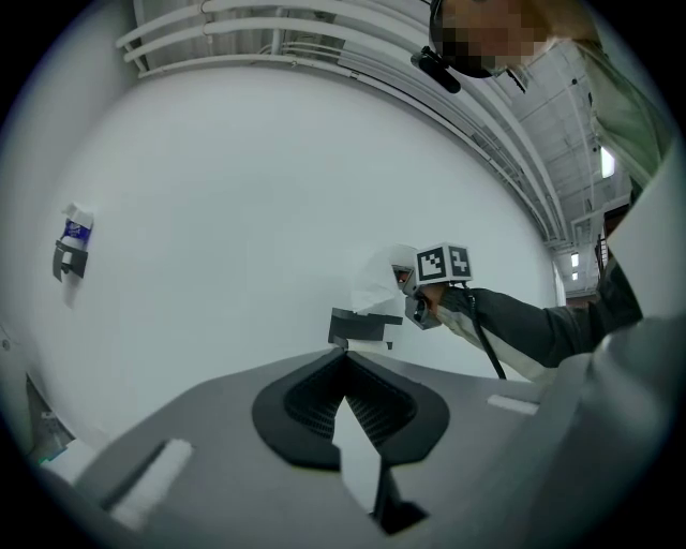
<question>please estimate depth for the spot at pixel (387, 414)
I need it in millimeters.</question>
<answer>Estimated at 63 mm.</answer>
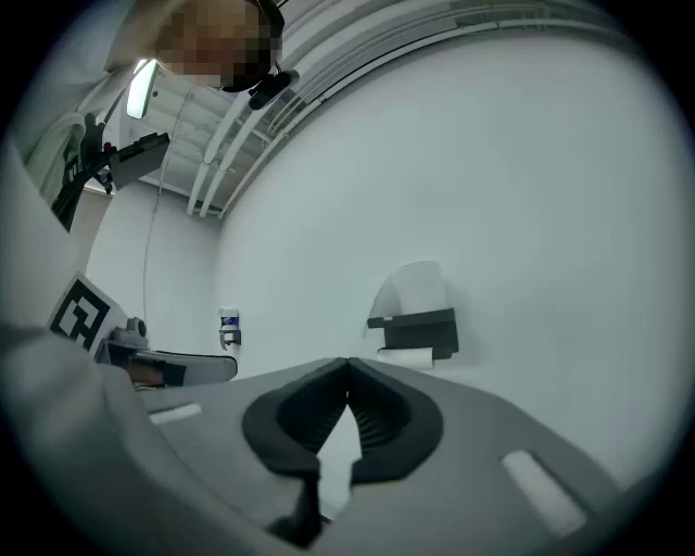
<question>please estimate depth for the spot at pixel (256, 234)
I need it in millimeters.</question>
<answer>Estimated at 1006 mm.</answer>
